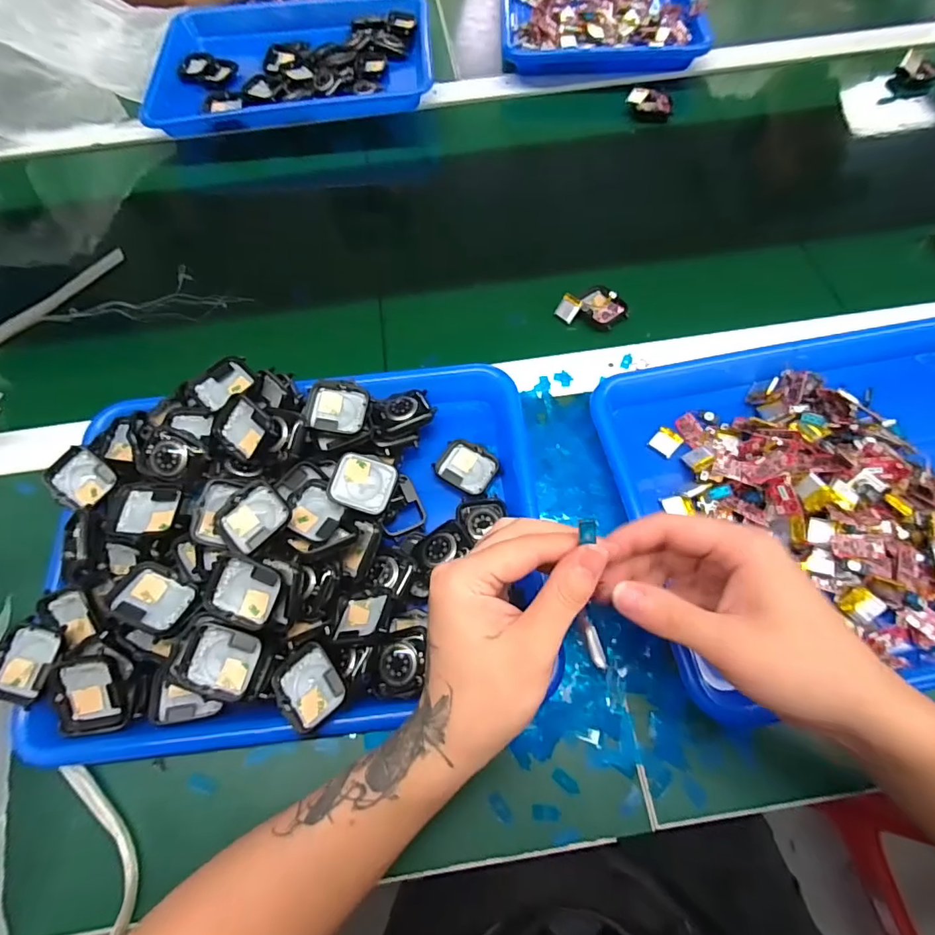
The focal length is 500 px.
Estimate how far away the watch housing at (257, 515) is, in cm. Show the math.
Edge pixels: (224, 540), (278, 494)
Physical size ~ 4.5 cm
Size in pixels = sqrt((278 - 224)**2 + (540 - 494)**2) = 71 px
Distance = focal length * physical size / size in pixels = 500 * 4.5 / 71 = 31.7 cm
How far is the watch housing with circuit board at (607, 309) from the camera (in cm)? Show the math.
Edge pixels: (589, 290), (620, 323)
Physical size ~ 4.1 cm
Size in pixels = sqrt((620 - 589)**2 + (323 - 290)**2) = 45 px
Distance = focal length * physical size / size in pixels = 500 * 4.1 / 45 = 45.6 cm
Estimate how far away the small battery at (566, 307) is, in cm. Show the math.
Edge pixels: (575, 296), (561, 321)
Physical size ~ 2.6 cm
Size in pixels = sqrt((575 - 561)**2 + (321 - 296)**2) = 29 px
Distance = focal length * physical size / size in pixels = 500 * 2.6 / 29 = 44.8 cm
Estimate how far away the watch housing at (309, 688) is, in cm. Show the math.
Edge pixels: (287, 658), (329, 717)
Physical size ~ 4.2 cm
Size in pixels = sqrt((329 - 287)**2 + (717 - 658)**2) = 72 px
Distance = focal length * physical size / size in pixels = 500 * 4.2 / 72 = 29.2 cm
